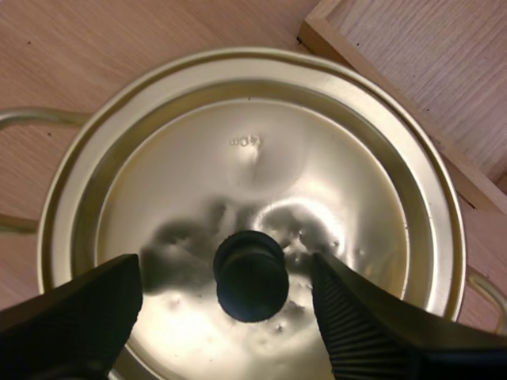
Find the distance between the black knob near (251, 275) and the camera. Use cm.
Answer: 10.7 cm.
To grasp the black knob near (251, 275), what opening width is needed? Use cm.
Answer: 2.5 cm.
